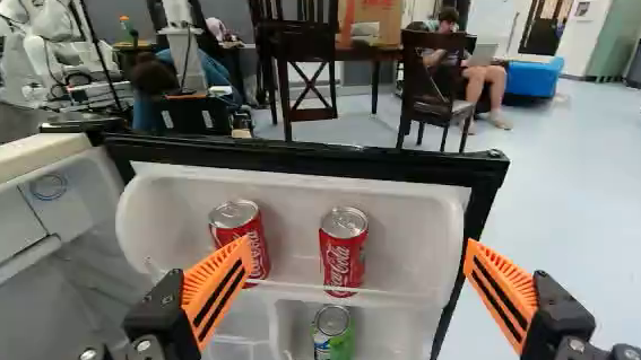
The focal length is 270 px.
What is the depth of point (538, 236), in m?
1.41
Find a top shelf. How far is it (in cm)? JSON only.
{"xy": [400, 298], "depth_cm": 31.2}
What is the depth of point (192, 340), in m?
0.12
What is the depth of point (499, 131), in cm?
279.5
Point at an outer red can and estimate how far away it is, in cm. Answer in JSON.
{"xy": [343, 255], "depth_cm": 28.9}
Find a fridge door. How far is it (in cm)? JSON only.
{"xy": [318, 158], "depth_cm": 29.4}
